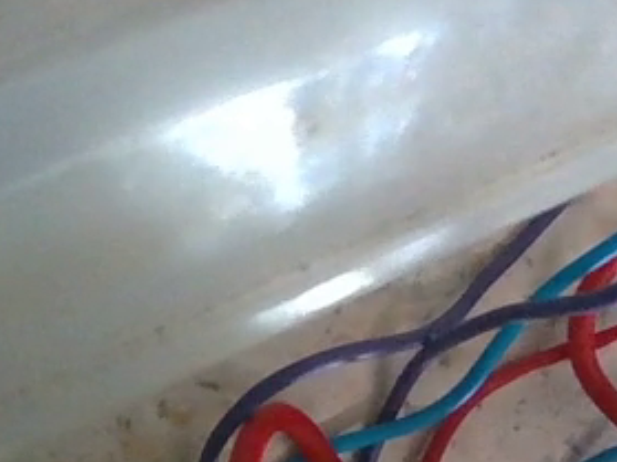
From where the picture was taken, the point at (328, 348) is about 4 inches away.
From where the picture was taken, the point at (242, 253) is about 2 inches away.
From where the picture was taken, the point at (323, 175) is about 2 inches away.
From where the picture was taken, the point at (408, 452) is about 4 inches away.
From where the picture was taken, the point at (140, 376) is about 2 inches away.
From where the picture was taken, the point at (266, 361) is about 4 inches away.
